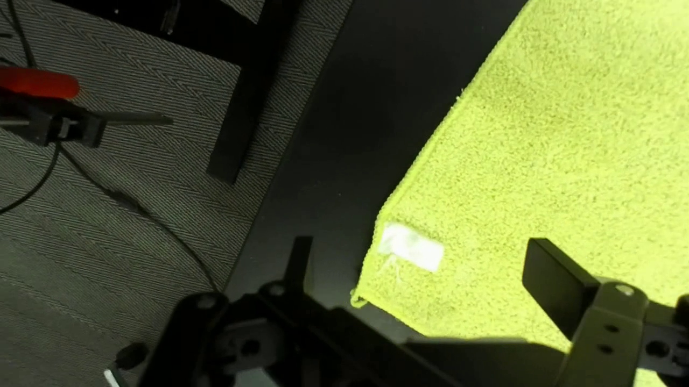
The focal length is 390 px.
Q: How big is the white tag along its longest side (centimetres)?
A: Roughly 3.8 cm.
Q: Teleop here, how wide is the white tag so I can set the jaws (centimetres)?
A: Roughly 1.9 cm.
